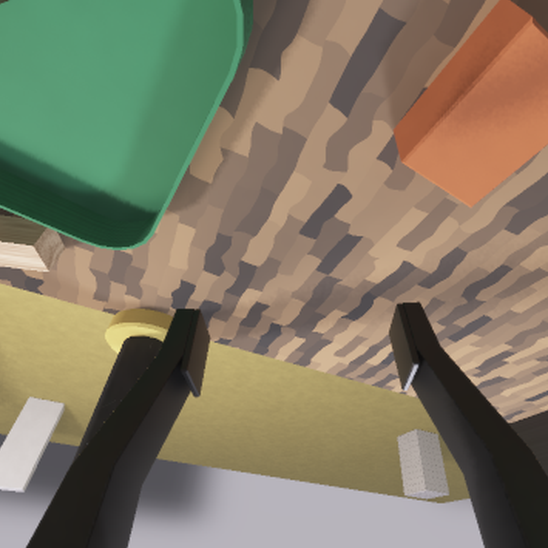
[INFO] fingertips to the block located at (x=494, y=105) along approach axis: 0.08 m
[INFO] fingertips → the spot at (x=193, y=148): 0.12 m
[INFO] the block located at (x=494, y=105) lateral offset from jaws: 0.09 m right
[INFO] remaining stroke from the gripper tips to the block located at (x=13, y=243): 0.12 m
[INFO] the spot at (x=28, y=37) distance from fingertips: 0.20 m
